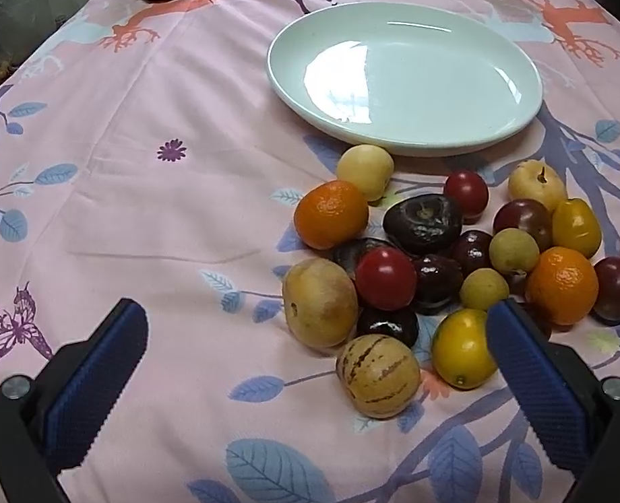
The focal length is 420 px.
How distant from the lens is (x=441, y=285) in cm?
21.7

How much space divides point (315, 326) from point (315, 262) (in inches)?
1.31

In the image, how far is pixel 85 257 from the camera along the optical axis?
0.26 meters

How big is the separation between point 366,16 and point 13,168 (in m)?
0.41

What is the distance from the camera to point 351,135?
28.0cm

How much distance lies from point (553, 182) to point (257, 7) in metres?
0.43

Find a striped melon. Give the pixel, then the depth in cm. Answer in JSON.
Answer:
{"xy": [378, 376], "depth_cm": 17.5}

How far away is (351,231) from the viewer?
0.24 metres

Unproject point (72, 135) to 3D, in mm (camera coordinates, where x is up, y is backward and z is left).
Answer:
(103, -339, 229)

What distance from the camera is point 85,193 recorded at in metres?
0.30

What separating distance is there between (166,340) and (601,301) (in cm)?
25.6

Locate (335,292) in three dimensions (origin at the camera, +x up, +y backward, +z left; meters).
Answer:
(-0.020, -0.200, -0.012)

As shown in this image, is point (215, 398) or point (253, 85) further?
point (253, 85)

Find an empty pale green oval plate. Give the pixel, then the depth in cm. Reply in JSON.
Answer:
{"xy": [401, 77], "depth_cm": 36.4}

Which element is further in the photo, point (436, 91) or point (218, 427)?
point (436, 91)

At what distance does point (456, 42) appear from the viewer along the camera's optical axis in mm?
389

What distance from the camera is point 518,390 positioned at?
0.300 feet

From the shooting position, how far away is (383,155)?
268 millimetres

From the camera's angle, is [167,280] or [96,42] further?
[96,42]
